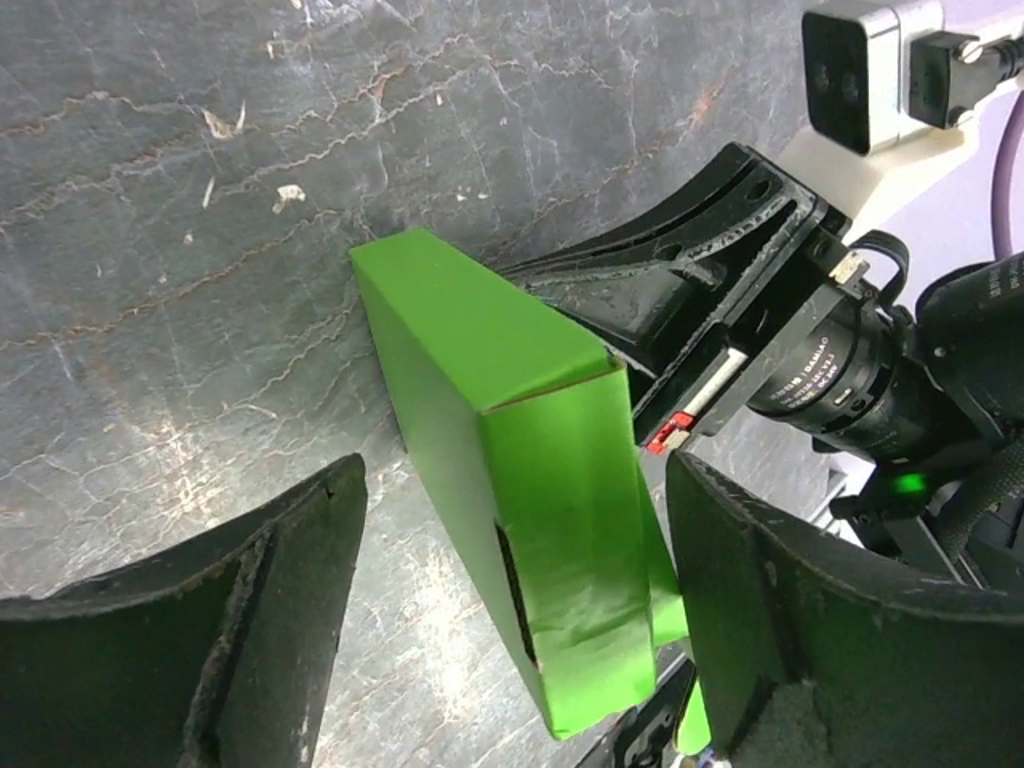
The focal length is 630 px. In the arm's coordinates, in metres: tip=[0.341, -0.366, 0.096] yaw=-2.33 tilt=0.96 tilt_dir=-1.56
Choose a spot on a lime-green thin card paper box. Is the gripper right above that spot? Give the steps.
Lime-green thin card paper box: at (509, 396)
Going straight down, the gripper lands at: (414, 431)
Error right in the picture ≈ -0.029 m, ignoring height (the point only appears right of the landing spot because of the viewpoint)
Error up in the picture ≈ 0.029 m
Picture right, in the arm's axes = (cos(yaw), sin(yaw)) = (cos(-2.33), sin(-2.33)) = (-0.688, -0.725)
Picture up, in the arm's axes = (-sin(yaw), cos(yaw)) = (0.725, -0.688)
Move = error right × picture right + error up × picture up = -0.029 × (-0.688, -0.725) + 0.029 × (0.725, -0.688) = (0.041, 0.001) m
New position = tip + move = (0.341, -0.366) + (0.041, 0.001) = (0.382, -0.365) m
Distance to move = √(0.041² + 0.001²) = 0.041 m
Lined up (within 0.02 m)? 0.041 ≥ 0.02, so no
